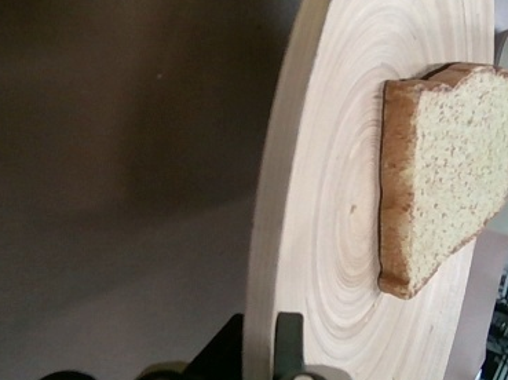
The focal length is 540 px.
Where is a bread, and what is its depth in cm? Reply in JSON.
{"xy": [449, 130], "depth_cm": 26.5}
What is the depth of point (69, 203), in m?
0.184
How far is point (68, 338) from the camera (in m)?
0.198
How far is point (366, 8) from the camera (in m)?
0.201
